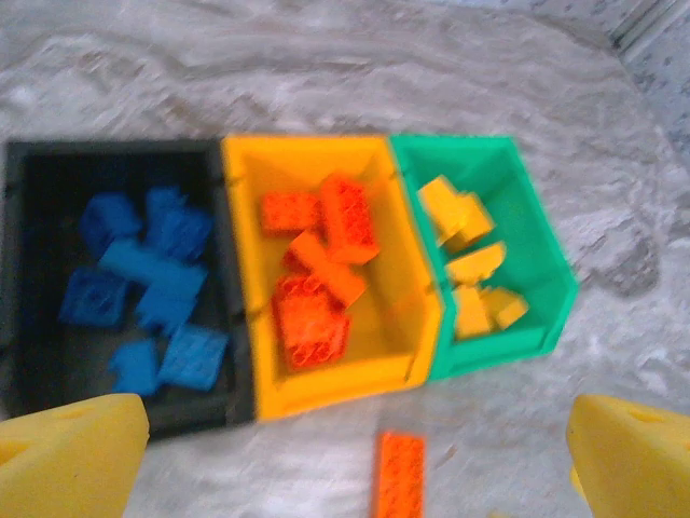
How big is the depth gap between the green bin at pixel column 507, row 345 and the black bin at pixel column 22, row 270 in m?
Answer: 0.106 m
Estimate the camera's range to the orange bin at pixel column 334, row 389. In m, please.
Answer: 0.276 m
Which object has the greater depth, the spot at column 522, row 259 or the spot at column 43, row 432?
Answer: the spot at column 522, row 259
How far away from the viewer does the spot at column 499, row 92 sit in m?
Answer: 0.510 m
